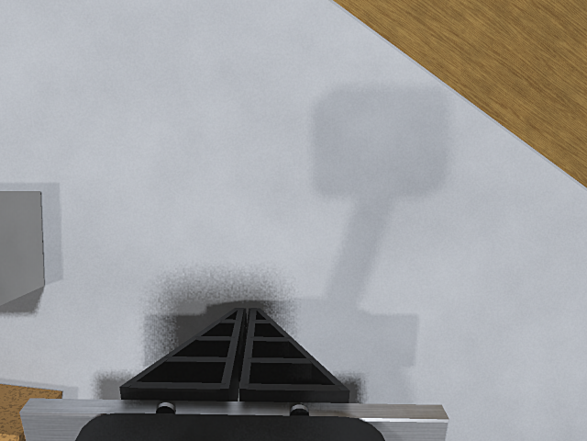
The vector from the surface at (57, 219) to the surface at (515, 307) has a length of twenty centimetres.
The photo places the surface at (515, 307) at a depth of nineteen centimetres.
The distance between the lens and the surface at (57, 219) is seventeen centimetres.
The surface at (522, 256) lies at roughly nineteen centimetres from the camera.
